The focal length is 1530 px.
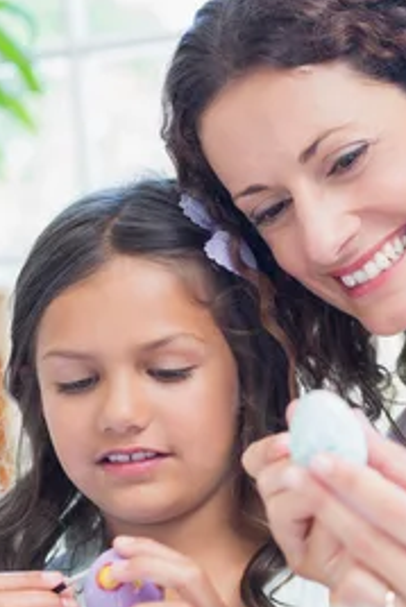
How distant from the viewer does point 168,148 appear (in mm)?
1293

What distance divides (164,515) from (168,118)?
343 millimetres

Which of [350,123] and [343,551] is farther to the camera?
[350,123]

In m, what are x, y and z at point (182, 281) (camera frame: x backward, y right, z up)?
(-1.27, -0.02, 0.02)

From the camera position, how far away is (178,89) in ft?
4.11

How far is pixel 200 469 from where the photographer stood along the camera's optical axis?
1.21 meters

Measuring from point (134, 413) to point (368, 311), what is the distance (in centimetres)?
20

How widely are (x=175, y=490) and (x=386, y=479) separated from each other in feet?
1.36

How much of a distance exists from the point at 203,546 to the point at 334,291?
253 millimetres

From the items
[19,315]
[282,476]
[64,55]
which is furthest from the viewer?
[64,55]

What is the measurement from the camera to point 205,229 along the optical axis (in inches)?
52.4

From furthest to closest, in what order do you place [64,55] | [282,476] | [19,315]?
[64,55], [19,315], [282,476]

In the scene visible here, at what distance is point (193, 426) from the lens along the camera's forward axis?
3.89ft

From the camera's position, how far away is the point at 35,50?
282cm

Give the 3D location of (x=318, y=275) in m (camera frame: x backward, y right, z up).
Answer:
(-1.19, 0.09, 0.02)

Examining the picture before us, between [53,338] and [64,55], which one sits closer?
[53,338]

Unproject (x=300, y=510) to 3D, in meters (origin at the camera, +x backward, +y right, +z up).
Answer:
(-0.76, 0.05, -0.10)

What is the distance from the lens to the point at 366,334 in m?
1.44

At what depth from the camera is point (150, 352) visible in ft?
3.86

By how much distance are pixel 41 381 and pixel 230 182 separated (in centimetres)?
23

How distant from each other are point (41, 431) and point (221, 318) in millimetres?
279

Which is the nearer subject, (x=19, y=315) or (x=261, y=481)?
(x=261, y=481)

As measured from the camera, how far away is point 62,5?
2.80m
